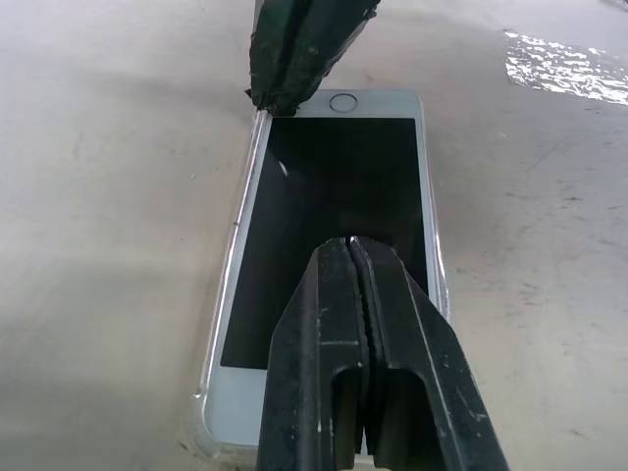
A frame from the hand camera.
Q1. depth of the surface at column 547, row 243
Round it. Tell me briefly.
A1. Maybe 12 centimetres.

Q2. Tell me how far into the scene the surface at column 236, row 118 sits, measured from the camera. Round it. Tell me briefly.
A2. I'd say 15 centimetres.

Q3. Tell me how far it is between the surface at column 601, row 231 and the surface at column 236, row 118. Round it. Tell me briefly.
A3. Just about 14 centimetres.

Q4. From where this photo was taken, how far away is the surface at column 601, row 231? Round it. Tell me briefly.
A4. Close to 13 centimetres.

